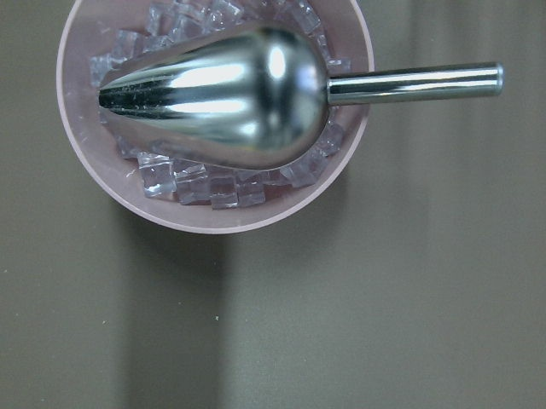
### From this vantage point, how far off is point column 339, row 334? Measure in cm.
34 cm.

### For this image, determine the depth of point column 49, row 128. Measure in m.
0.35 m.

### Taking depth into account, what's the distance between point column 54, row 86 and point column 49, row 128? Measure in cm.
4 cm.

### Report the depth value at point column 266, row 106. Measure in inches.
9 in.

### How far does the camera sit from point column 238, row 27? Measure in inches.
10 in.

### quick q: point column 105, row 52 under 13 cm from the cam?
No.

